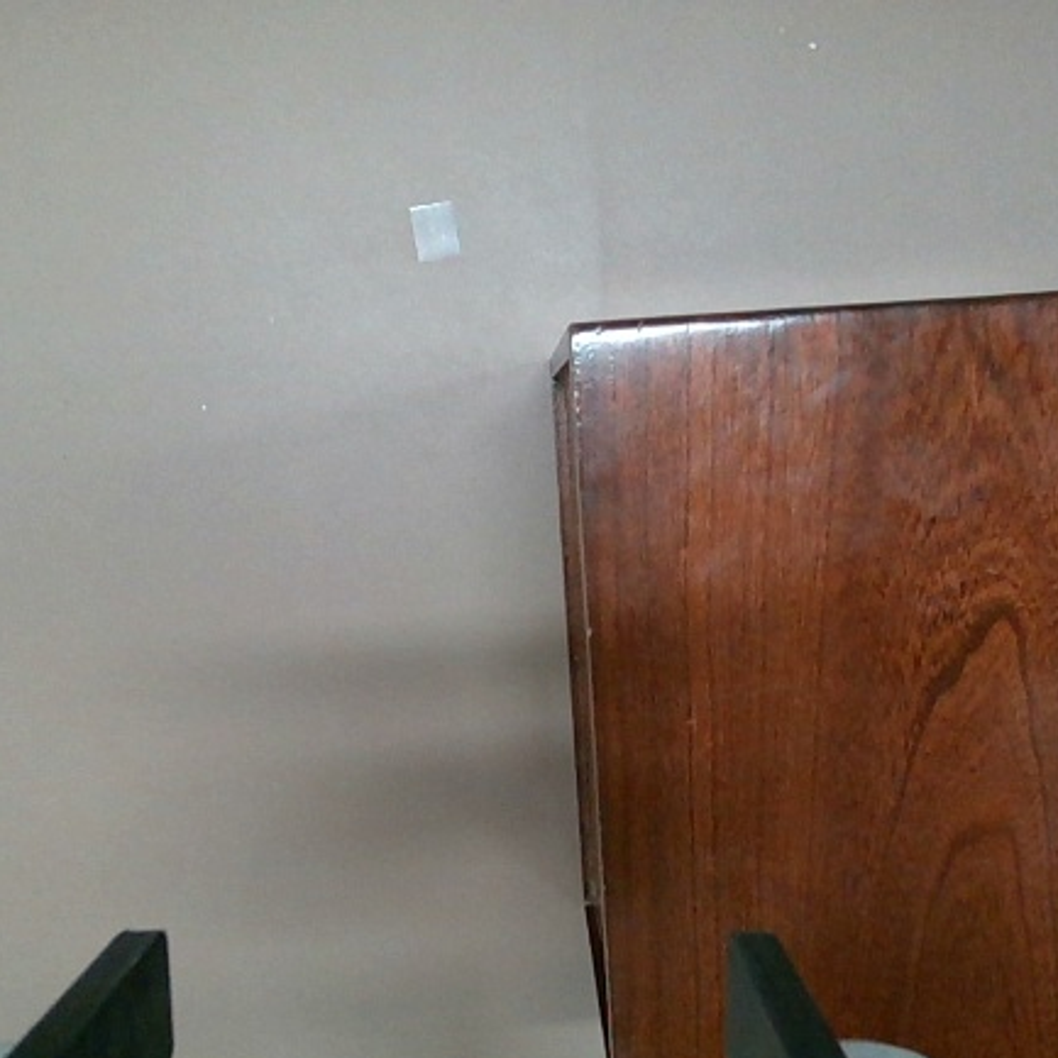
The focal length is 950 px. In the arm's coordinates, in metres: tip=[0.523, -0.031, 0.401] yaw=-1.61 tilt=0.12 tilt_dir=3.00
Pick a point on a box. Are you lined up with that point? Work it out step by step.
Box: at (915, 685)
Spot straight below the gripper: (499, 562)
Offset right in the image: about 0.163 m
Offset up in the image: about -0.016 m
Image right, in the arm's axes = (cos(yaw), sin(yaw)) = (cos(-1.61), sin(-1.61)) = (-0.039, -0.999)
Image up, in the arm's axes = (-sin(yaw), cos(yaw)) = (0.999, -0.039)
Move = offset right * image right + offset up * image up = 0.163 * (-0.039, -0.999) + (-0.016) * (0.999, -0.039) = (-0.022, -0.162) m
Goal = tip + move = (0.523, -0.031) + (-0.022, -0.162) = (0.501, -0.193) m
Length of the move = sqrt((-0.022)^2 + (-0.162)^2) = 0.163 m
Lined up (within 0.02 m)? 0.163 >= 0.02, so no
